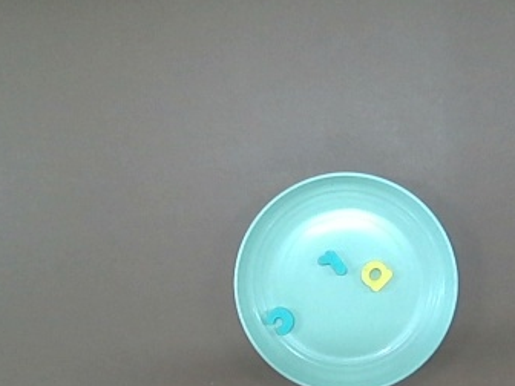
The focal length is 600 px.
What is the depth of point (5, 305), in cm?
56.5
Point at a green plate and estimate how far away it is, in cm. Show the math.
Location: (347, 268)
Opposite edges: (235, 284), (457, 284)
Size in pixels = 457 - 235 = 222 px
Real size ≈ 19.5 cm
Distance from the camera = focal length * real size / size in pixels = 600 * 19.5 / 222 = 52.7 cm
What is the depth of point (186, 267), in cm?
55.4
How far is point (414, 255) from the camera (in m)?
0.534
